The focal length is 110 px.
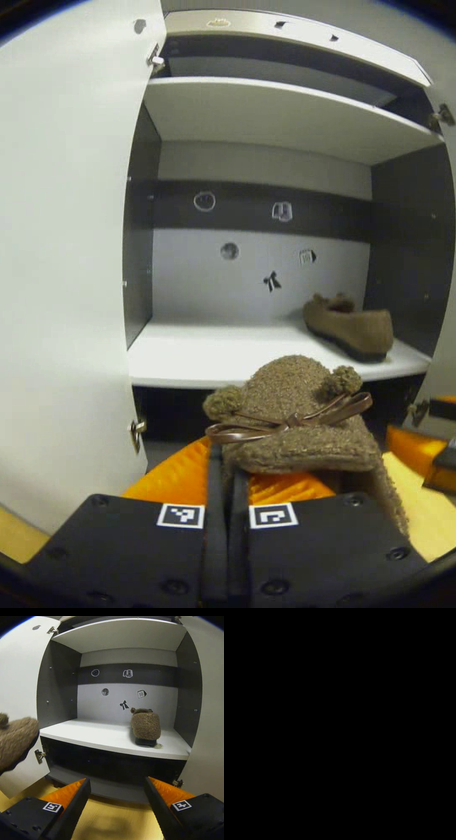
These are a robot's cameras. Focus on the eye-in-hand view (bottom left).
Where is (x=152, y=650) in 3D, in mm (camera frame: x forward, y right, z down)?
(374, 186, -418)

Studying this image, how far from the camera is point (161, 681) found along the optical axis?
411mm

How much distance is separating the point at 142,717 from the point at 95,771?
12.31 inches

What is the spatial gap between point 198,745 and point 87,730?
32.0 cm

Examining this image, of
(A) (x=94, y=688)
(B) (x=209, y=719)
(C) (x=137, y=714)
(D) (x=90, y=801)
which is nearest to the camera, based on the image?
(B) (x=209, y=719)

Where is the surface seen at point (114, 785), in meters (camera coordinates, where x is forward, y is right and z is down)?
(0.335, 0.007, 0.224)

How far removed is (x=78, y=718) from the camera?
567 millimetres

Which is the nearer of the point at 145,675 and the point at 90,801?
the point at 90,801

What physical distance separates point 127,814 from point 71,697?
63.5 centimetres

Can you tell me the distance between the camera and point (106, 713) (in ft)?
1.723

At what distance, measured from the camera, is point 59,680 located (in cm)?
39.6

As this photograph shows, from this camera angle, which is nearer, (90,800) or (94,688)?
(90,800)

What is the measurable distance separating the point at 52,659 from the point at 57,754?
0.456 metres

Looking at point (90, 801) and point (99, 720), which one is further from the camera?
point (99, 720)

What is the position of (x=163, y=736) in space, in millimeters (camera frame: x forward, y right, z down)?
(336, 168, 30)

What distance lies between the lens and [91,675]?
19.30 inches

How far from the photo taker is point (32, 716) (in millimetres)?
297

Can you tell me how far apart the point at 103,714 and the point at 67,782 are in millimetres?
379

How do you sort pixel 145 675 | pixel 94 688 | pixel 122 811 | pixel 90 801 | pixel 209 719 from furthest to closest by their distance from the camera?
1. pixel 94 688
2. pixel 145 675
3. pixel 90 801
4. pixel 122 811
5. pixel 209 719

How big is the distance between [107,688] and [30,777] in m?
0.527

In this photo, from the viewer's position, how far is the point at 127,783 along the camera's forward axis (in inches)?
13.63

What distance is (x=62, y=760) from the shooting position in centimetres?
45.9

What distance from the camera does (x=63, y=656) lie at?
36.5 cm
